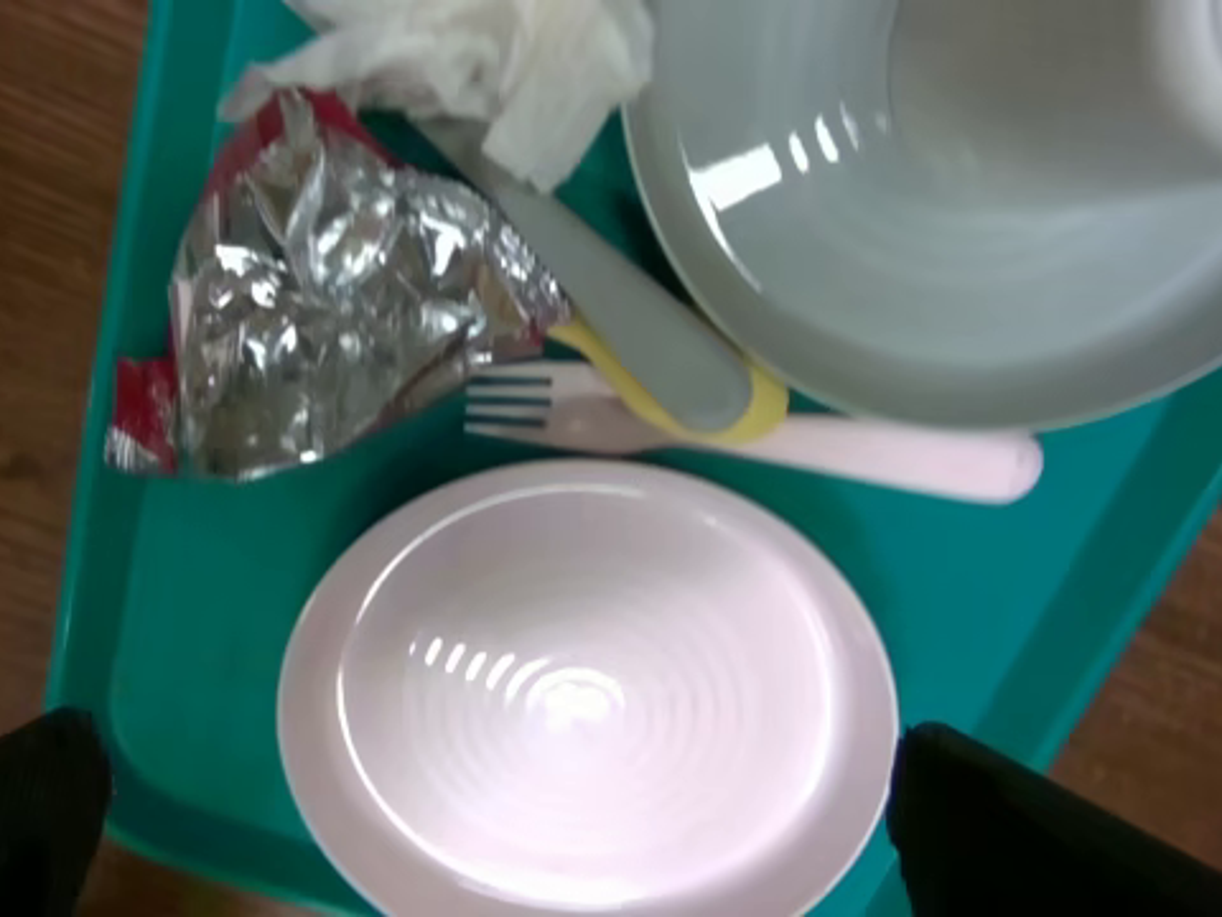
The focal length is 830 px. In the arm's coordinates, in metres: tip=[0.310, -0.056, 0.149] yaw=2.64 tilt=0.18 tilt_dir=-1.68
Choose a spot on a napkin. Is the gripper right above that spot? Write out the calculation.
Napkin: pixel (530, 64)
Where the gripper would land: (535, 431)
Gap right in the picture: about -0.001 m
Gap up in the picture: about 0.089 m
Picture right, in the arm's axes = (cos(yaw), sin(yaw)) = (cos(2.64), sin(2.64)) = (-0.877, 0.481)
Picture up, in the arm's axes = (-sin(yaw), cos(yaw)) = (-0.481, -0.877)
Move = gap right * picture right + gap up * picture up = -0.001 * (-0.877, 0.481) + 0.089 * (-0.481, -0.877) = (-0.042, -0.079) m
Target = tip + move = (0.310, -0.056) + (-0.042, -0.079) = (0.268, -0.135) m
Length of the move = sqrt((-0.042)^2 + (-0.079)^2) = 0.089 m
Lined up (within 0.02 m)? 0.089 >= 0.02, so no
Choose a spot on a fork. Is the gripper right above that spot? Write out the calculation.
Fork: pixel (961, 467)
Where the gripper would land: (535, 431)
Gap right in the picture: about 0.118 m
Gap up in the picture: about -0.005 m
Picture right, in the arm's axes = (cos(yaw), sin(yaw)) = (cos(2.64), sin(2.64)) = (-0.877, 0.481)
Picture up, in the arm's axes = (-sin(yaw), cos(yaw)) = (-0.481, -0.877)
Move = gap right * picture right + gap up * picture up = 0.118 * (-0.877, 0.481) + (-0.005) * (-0.481, -0.877) = (-0.101, 0.061) m
Target = tip + move = (0.310, -0.056) + (-0.101, 0.061) = (0.209, 0.005) m
Length of the move = sqrt((-0.101)^2 + 0.061^2) = 0.118 m
Lined up (within 0.02 m)? 0.118 >= 0.02, so no
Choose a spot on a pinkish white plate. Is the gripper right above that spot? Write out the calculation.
Pinkish white plate: pixel (586, 689)
Where the gripper would land: (535, 431)
Gap right in the picture: about 0.018 m
Gap up in the picture: about -0.086 m
Picture right, in the arm's axes = (cos(yaw), sin(yaw)) = (cos(2.64), sin(2.64)) = (-0.877, 0.481)
Picture up, in the arm's axes = (-sin(yaw), cos(yaw)) = (-0.481, -0.877)
Move = gap right * picture right + gap up * picture up = 0.018 * (-0.877, 0.481) + (-0.086) * (-0.481, -0.877) = (0.026, 0.084) m
Target = tip + move = (0.310, -0.056) + (0.026, 0.084) = (0.336, 0.028) m
Length of the move = sqrt(0.026^2 + 0.084^2) = 0.088 m
Lined up (within 0.02 m)? 0.088 >= 0.02, so no
